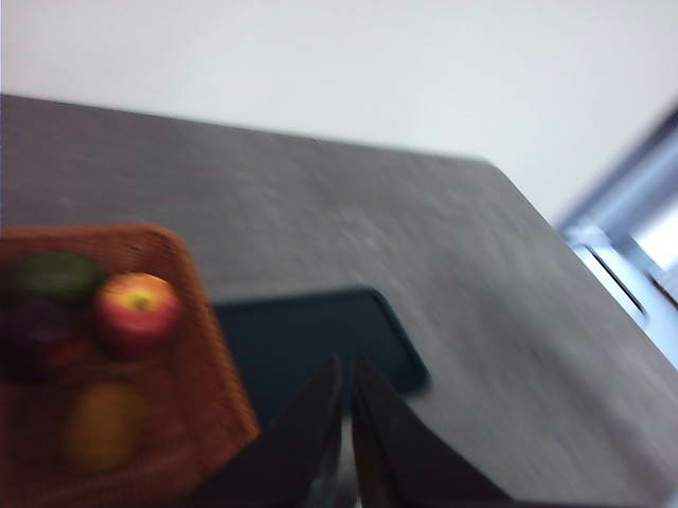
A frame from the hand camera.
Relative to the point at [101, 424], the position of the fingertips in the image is higher.
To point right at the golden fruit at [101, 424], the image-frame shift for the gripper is down.
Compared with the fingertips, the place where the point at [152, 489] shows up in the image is lower.
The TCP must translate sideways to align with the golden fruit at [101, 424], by 181 mm to the left.
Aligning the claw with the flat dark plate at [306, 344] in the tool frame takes 48 mm to the left and 223 mm down.
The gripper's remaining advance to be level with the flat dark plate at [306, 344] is 383 mm.
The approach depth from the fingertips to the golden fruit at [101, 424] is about 183 mm.
